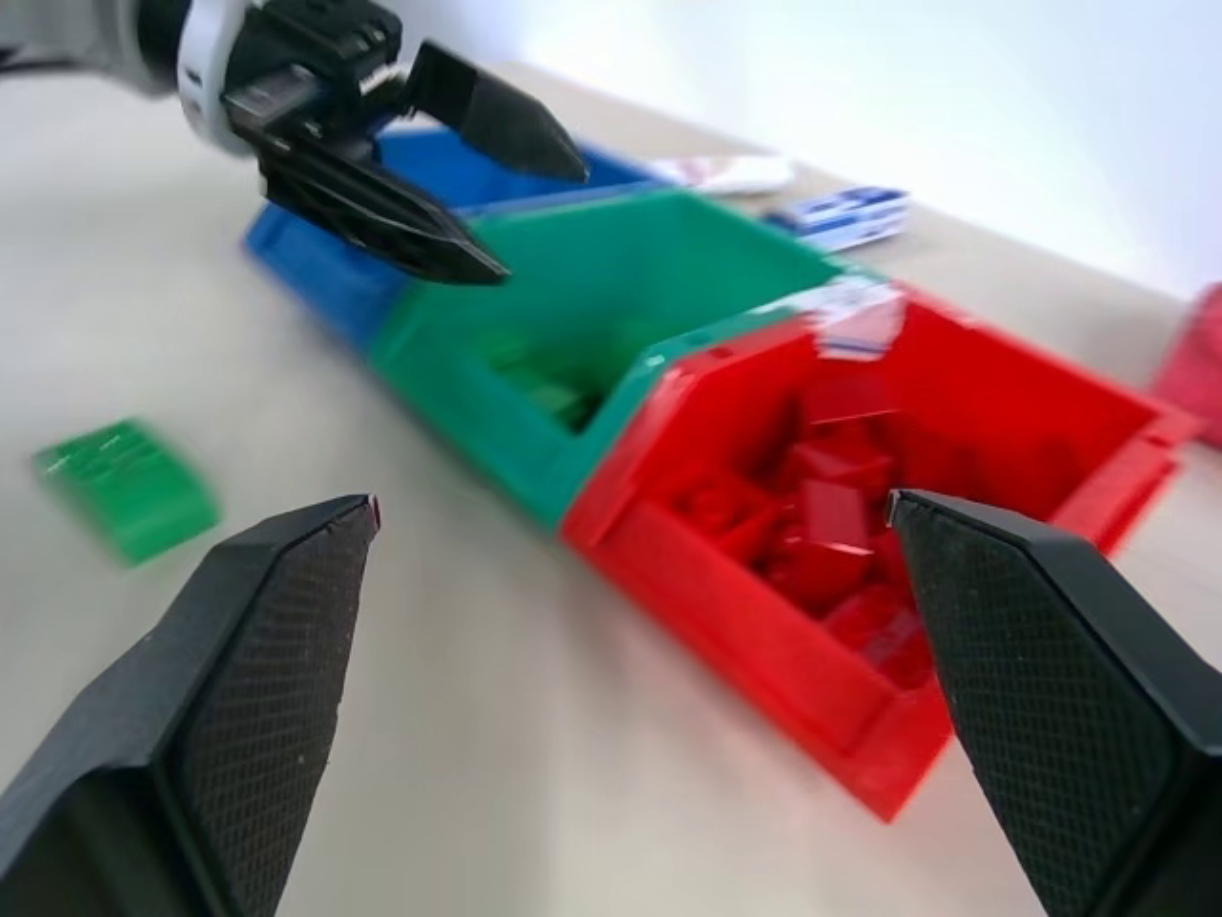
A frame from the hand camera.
[request] How about the green block near [117, 476], does it exceed 0.05 m across?
[reply] No
